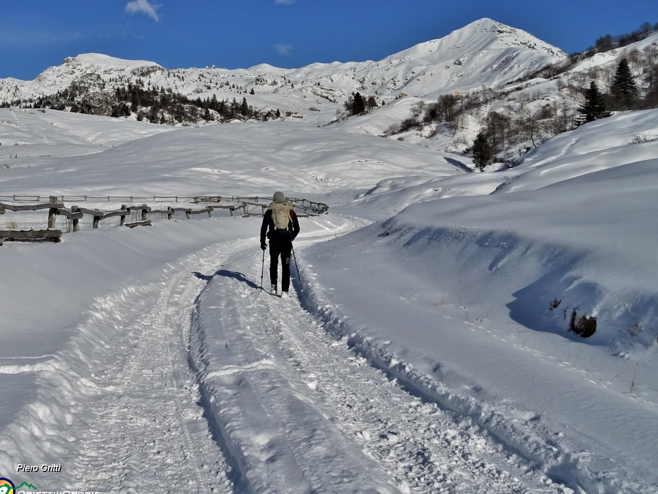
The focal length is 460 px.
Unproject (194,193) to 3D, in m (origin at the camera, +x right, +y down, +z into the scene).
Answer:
(-12.06, -4.80, 41.16)

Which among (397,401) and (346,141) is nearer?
(397,401)

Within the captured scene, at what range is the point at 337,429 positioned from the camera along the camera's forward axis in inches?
149

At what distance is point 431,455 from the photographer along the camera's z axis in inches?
138

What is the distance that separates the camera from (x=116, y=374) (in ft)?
16.5

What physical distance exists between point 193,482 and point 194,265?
33.0 ft

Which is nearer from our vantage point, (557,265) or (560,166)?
(557,265)

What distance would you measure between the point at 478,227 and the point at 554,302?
409cm

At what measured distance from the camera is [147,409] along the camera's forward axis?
4.17 m

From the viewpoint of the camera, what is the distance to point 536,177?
19877 millimetres

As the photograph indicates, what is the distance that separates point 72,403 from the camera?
165 inches

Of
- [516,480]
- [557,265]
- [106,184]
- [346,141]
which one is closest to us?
[516,480]

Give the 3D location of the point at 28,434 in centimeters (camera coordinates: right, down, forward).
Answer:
(-223, 139, 339)

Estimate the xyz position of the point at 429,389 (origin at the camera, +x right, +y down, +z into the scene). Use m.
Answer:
(1.00, 1.40, 4.53)

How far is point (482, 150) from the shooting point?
63.9m

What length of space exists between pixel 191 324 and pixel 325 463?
4269 mm

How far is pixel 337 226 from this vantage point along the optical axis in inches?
1109

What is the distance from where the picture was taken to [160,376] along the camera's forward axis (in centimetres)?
498

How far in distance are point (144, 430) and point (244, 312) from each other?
3784 mm

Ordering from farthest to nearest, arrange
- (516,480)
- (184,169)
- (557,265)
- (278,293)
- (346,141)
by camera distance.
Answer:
(346,141) > (184,169) > (278,293) > (557,265) > (516,480)

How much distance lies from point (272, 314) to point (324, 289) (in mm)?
1907

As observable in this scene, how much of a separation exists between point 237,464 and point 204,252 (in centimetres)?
1259

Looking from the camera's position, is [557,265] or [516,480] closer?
[516,480]
